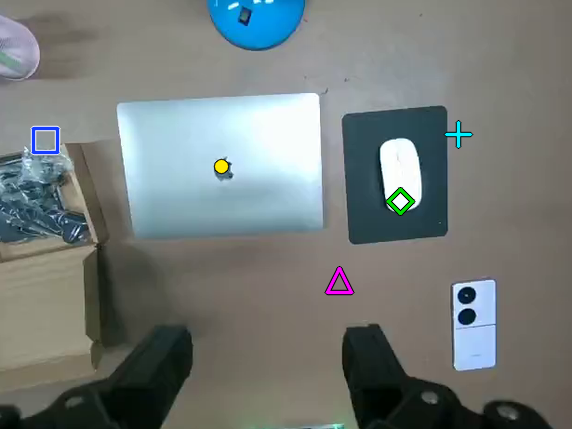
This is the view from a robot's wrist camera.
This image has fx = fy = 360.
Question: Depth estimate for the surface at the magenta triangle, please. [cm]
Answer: 60.3

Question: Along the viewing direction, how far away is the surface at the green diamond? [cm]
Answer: 55.9

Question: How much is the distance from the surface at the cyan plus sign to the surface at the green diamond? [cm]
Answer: 13.9

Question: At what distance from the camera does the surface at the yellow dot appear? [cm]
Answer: 56.0

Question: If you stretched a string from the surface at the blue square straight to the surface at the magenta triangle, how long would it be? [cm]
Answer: 51.5

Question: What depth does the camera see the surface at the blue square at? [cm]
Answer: 55.7

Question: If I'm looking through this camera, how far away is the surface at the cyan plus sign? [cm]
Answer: 55.9

